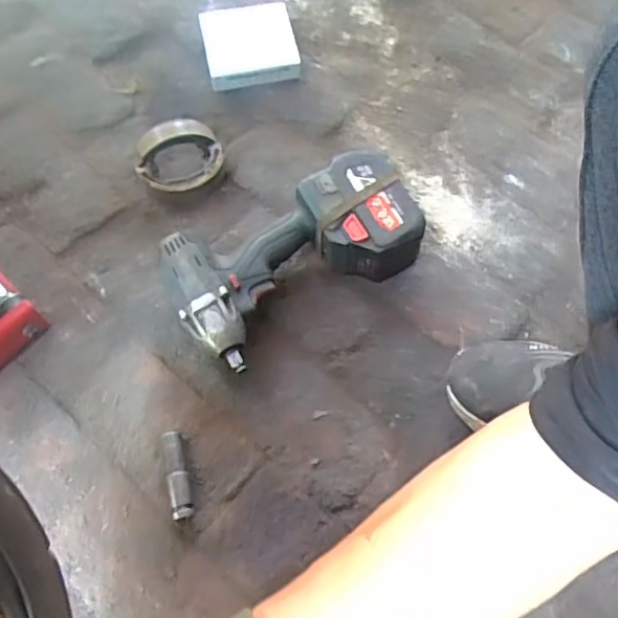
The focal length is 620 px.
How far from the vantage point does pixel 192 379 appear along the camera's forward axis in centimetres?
62.4

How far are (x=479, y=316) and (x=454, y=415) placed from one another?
113mm

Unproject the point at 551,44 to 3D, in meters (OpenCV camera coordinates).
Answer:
(0.330, -0.359, 0.847)

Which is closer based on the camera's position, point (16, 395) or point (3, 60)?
point (16, 395)

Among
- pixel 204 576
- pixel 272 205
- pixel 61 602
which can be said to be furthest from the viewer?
pixel 272 205

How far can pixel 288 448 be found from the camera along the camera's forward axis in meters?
0.60

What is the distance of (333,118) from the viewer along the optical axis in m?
0.78

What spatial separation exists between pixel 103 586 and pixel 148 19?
713 millimetres

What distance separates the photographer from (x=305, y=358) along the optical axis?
63.8 cm

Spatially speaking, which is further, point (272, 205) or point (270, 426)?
point (272, 205)

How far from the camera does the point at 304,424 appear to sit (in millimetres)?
605

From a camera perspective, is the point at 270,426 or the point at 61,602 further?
the point at 270,426

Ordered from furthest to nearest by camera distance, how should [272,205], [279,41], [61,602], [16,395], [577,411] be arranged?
[279,41] → [272,205] → [16,395] → [61,602] → [577,411]

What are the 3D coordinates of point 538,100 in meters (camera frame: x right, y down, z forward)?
(0.294, -0.267, 0.795)

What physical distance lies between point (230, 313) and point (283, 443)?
136 millimetres

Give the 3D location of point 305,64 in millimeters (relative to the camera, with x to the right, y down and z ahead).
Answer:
(-5, -319, 814)

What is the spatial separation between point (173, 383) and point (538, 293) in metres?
0.40

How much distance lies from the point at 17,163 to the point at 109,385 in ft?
1.02

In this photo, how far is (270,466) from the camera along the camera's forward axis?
590 mm

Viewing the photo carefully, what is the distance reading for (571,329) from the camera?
2.166ft

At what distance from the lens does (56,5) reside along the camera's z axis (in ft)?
2.77

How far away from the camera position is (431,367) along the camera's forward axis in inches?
25.04

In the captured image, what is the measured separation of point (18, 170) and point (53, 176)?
0.152 feet
